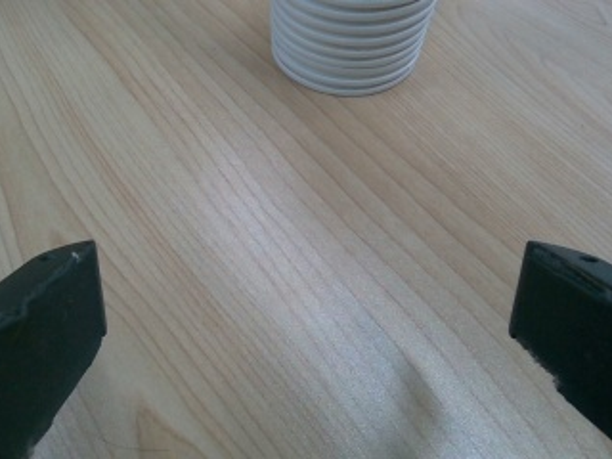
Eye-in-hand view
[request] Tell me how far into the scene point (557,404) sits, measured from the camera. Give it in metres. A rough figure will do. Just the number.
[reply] 0.13
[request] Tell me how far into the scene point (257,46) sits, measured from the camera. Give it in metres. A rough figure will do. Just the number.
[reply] 0.21
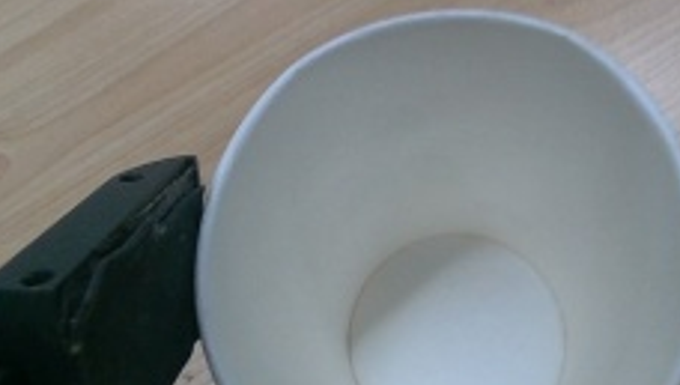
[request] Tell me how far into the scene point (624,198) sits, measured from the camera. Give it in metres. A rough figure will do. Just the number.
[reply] 0.09
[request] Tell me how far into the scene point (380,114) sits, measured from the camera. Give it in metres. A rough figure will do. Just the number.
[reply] 0.11
